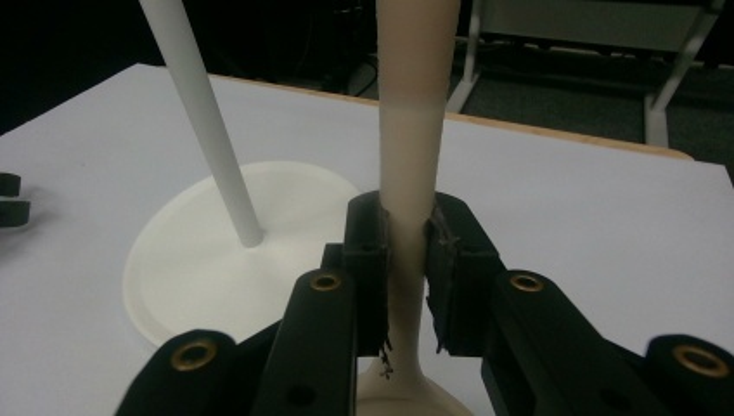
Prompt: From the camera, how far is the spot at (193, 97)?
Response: 22.5cm

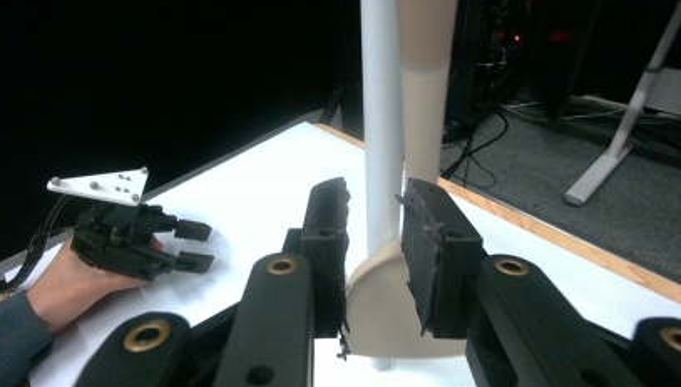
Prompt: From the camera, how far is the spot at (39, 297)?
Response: 35.6cm

